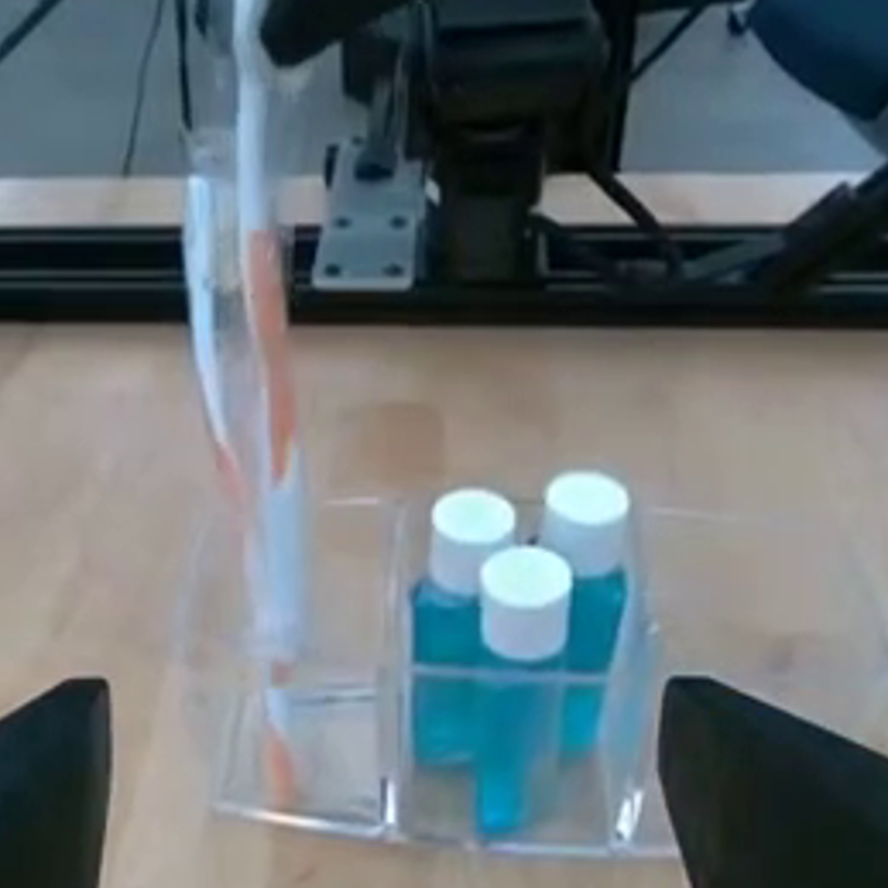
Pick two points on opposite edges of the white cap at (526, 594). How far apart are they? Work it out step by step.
Physical size ≈ 2.8 cm
Endpoints: (526, 546), (526, 660)
Size in pixels = 660 - 546 = 114 px
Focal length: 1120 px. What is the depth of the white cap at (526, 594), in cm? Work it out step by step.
Depth = focal length * physical size / size in pixels = 1120 * 2.8 / 114 = 27.5 cm
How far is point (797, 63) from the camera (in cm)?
172.8
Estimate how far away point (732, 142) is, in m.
2.531
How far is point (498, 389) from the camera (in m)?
0.501
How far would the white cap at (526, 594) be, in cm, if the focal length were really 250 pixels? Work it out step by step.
Depth = focal length * physical size / size in pixels = 250 * 2.8 / 114 = 6.1 cm
